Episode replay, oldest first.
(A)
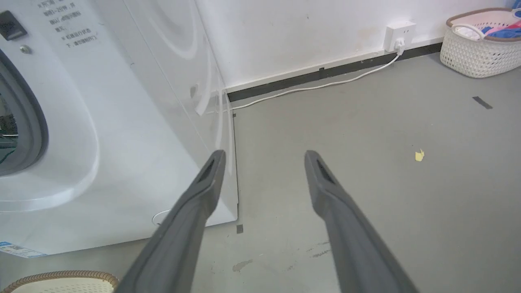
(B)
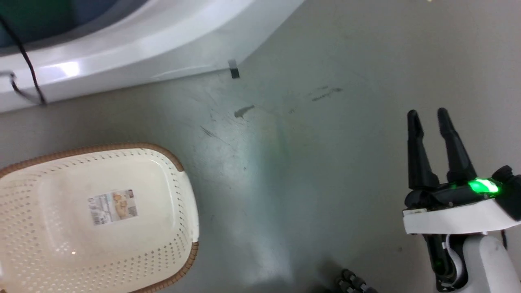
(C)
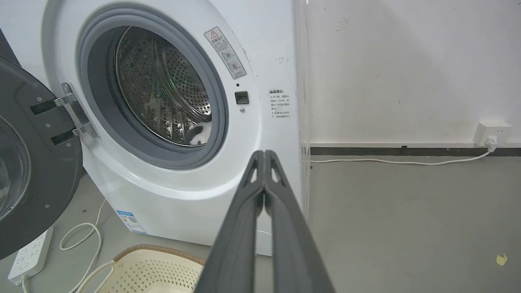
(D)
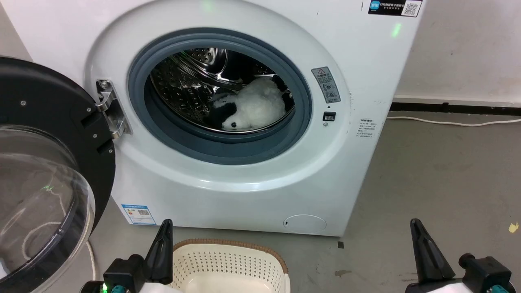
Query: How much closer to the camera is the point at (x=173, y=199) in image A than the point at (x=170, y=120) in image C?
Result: 18.9 cm
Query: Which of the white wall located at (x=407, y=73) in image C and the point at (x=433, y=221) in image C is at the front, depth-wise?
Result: the point at (x=433, y=221) in image C
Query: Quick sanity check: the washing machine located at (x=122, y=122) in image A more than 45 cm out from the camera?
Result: no
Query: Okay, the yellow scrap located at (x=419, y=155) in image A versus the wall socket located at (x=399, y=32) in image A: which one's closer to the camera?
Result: the yellow scrap
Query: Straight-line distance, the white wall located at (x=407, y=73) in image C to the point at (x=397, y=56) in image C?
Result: 7.4 cm
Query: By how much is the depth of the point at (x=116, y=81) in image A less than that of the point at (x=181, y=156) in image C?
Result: 29.4 cm
